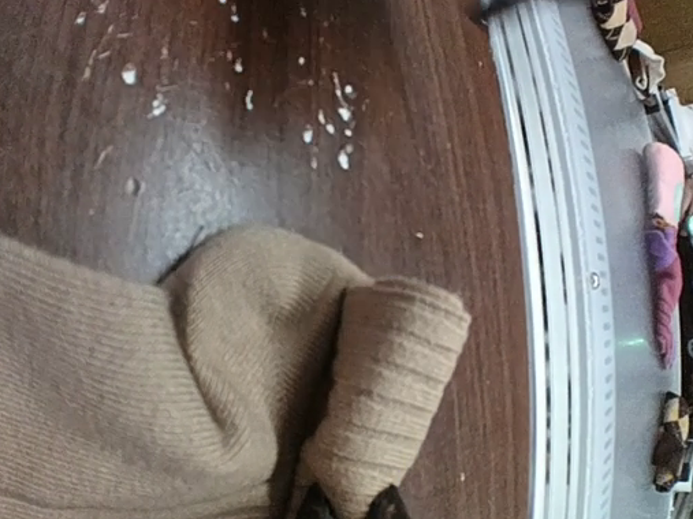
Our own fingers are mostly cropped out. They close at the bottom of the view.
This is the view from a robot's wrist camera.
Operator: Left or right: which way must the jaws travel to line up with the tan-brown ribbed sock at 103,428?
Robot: Left.
